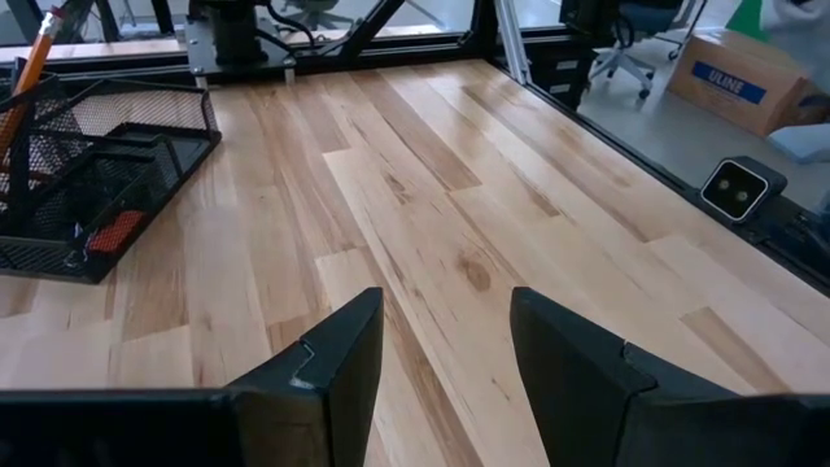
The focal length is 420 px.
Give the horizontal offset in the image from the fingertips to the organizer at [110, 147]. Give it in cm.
Left by 26.5 centimetres
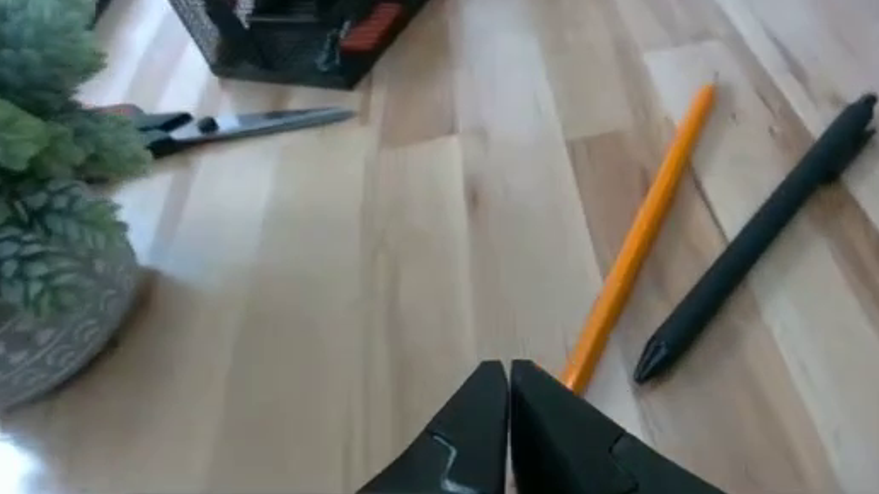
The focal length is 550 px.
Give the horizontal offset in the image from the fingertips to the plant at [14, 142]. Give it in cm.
Left by 13.4 centimetres
